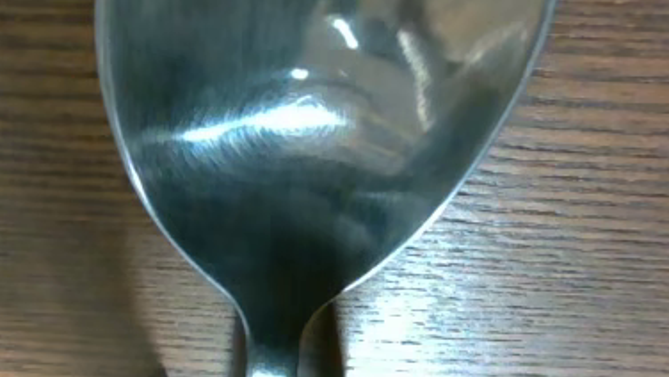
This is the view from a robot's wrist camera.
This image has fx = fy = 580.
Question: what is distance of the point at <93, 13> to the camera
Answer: approximately 6.2 centimetres

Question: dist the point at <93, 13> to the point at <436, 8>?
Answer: approximately 3.8 centimetres

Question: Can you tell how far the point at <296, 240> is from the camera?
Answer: approximately 7.6 centimetres

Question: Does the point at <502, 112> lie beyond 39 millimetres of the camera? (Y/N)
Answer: Y

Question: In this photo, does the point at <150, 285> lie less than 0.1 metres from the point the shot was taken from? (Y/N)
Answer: Y

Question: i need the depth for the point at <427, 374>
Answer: approximately 9.6 centimetres

